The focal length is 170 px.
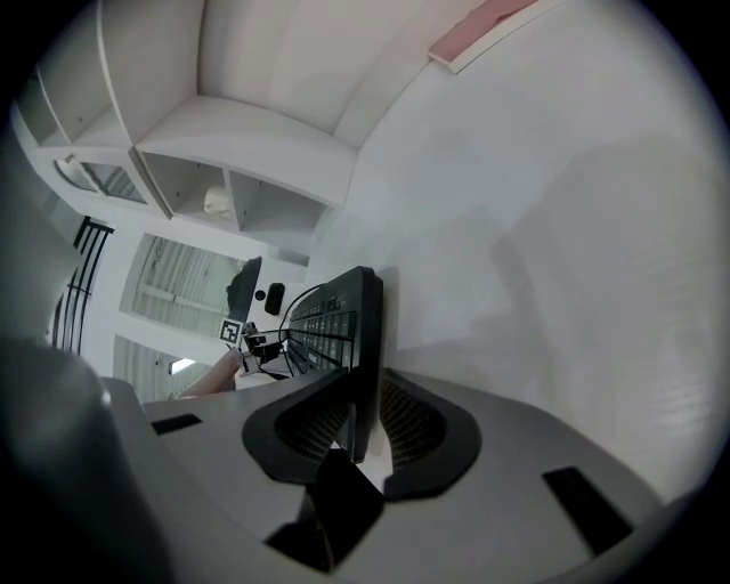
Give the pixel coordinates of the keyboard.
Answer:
(341, 315)

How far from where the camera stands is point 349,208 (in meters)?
0.310

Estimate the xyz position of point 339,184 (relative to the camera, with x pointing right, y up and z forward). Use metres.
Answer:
(-0.061, 0.230, 0.340)

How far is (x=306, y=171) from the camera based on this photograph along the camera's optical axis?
0.995ft

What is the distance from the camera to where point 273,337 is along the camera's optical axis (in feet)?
1.380

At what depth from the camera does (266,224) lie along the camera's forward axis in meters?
0.489

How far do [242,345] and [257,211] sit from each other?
40.7 centimetres

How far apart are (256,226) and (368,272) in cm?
51.7

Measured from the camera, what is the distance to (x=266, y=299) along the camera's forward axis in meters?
0.790

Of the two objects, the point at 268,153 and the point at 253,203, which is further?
the point at 253,203

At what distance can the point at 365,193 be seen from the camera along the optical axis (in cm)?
26.3

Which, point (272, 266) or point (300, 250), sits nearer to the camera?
point (300, 250)

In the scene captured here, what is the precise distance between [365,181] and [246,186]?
0.332 metres

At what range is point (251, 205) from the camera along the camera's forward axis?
45.7 cm

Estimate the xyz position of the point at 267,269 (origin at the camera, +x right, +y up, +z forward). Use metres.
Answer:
(-0.524, 0.105, 0.831)

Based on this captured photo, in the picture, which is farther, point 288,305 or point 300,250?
point 288,305

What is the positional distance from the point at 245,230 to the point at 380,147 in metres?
0.447

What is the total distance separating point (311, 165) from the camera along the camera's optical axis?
0.312 m
